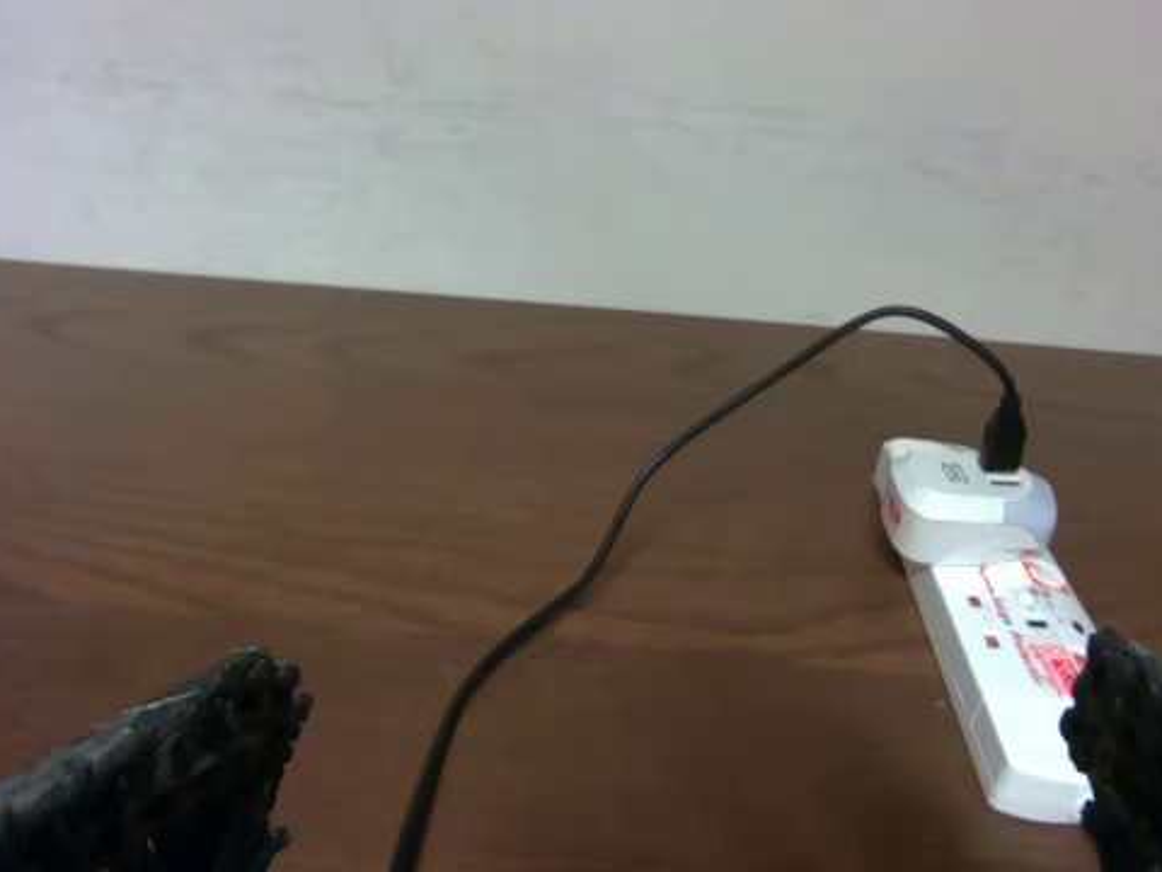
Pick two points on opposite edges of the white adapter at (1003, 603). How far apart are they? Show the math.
Physical size: about 15.2 cm
Endpoints: (944, 444), (1081, 809)
Size in pixels = sqrt((1081 - 944)^2 + (809 - 444)^2) = 390 px
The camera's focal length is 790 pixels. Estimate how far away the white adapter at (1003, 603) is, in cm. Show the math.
Depth = focal length * physical size / size in pixels = 790 * 15.2 / 390 = 30.8 cm
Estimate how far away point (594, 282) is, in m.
0.61
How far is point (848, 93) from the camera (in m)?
0.54
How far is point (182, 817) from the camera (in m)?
0.07
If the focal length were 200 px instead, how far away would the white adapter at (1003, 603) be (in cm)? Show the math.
Depth = focal length * physical size / size in pixels = 200 * 15.2 / 390 = 7.8 cm
